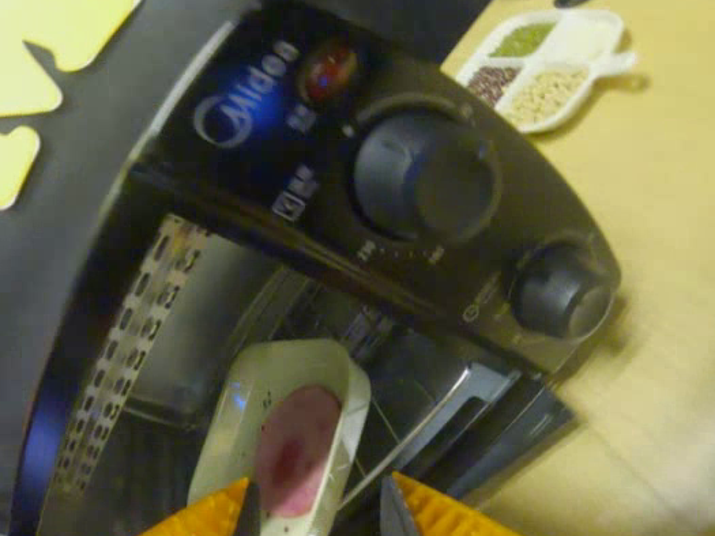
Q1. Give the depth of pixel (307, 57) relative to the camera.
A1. 0.09 m

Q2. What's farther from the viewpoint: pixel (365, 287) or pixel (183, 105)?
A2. pixel (365, 287)

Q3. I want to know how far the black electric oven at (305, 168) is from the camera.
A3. 0.10 m

